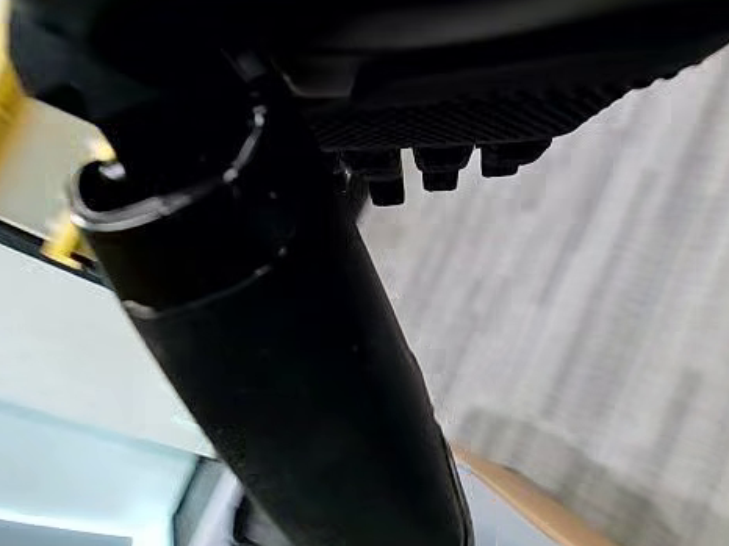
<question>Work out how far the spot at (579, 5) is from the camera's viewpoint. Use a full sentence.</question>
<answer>The spot at (579, 5) is at a depth of 5.0 centimetres.</answer>
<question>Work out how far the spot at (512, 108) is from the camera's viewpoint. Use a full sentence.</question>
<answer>The spot at (512, 108) is at a depth of 6.9 centimetres.</answer>
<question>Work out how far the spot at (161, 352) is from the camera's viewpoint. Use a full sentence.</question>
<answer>The spot at (161, 352) is at a depth of 6.4 centimetres.</answer>
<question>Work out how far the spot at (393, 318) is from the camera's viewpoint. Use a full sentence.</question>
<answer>The spot at (393, 318) is at a depth of 7.5 centimetres.</answer>
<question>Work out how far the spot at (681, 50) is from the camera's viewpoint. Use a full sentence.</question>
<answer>The spot at (681, 50) is at a depth of 5.4 centimetres.</answer>
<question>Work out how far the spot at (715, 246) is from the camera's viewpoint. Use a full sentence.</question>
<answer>The spot at (715, 246) is at a depth of 71.1 centimetres.</answer>
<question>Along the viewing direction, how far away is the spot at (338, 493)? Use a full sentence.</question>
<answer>The photo places the spot at (338, 493) at a depth of 7.5 centimetres.</answer>
